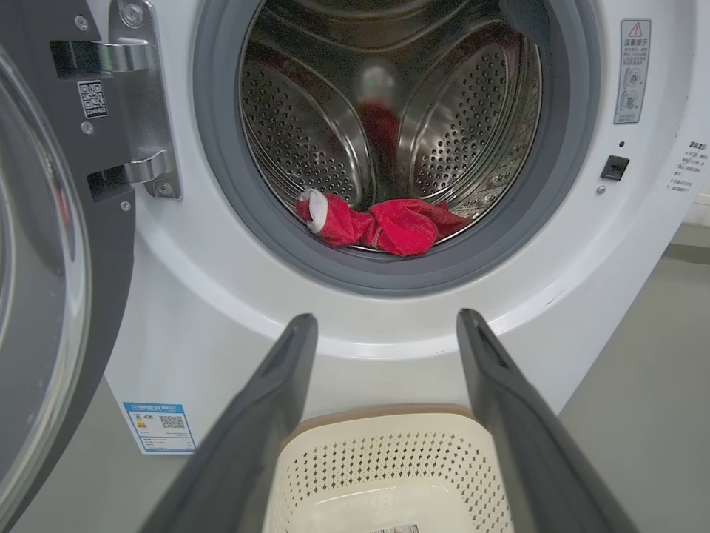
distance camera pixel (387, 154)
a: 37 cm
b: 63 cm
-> b
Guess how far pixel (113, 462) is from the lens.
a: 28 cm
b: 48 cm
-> b
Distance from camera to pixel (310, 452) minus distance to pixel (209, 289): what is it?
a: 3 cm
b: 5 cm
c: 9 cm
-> c
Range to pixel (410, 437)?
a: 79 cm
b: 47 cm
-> b
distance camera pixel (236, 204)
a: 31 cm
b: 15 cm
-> a
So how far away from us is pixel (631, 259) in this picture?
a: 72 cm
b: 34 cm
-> b
